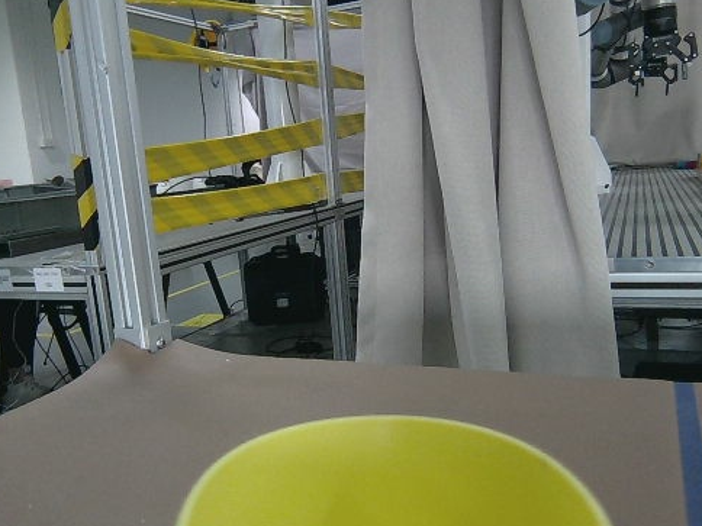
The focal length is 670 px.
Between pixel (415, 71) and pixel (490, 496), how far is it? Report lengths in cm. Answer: 86.1cm
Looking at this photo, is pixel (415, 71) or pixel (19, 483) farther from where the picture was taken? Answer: pixel (415, 71)
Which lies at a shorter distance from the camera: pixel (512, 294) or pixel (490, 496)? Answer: pixel (490, 496)
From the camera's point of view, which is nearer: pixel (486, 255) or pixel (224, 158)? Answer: pixel (486, 255)
